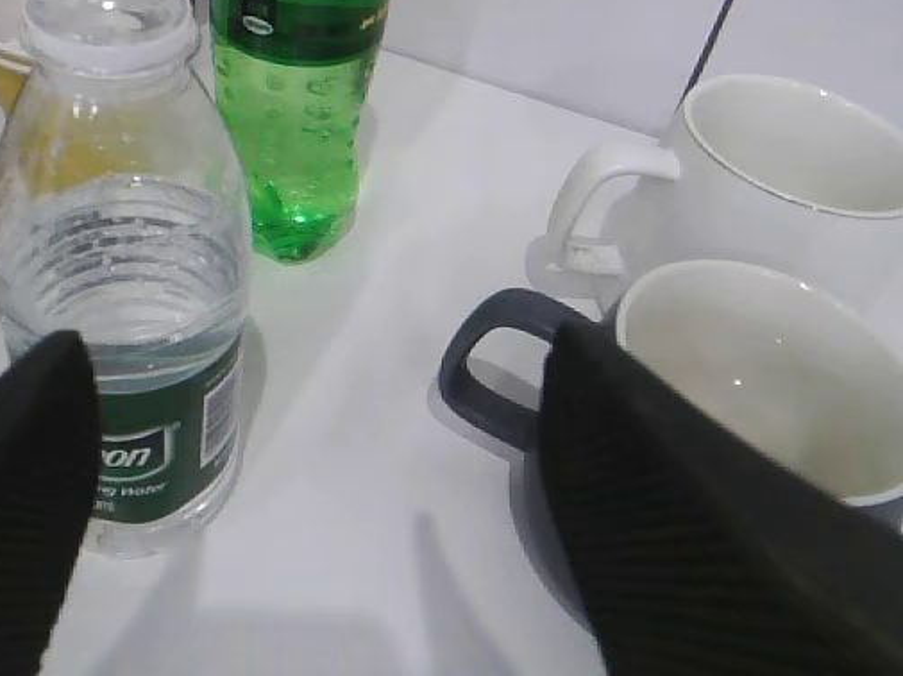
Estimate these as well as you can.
The camera sees the grey-handled mug at (735, 371) at a depth of 10 in.
The lateral offset of the grey-handled mug at (735, 371) from the gripper fingertips is 5 in to the right.
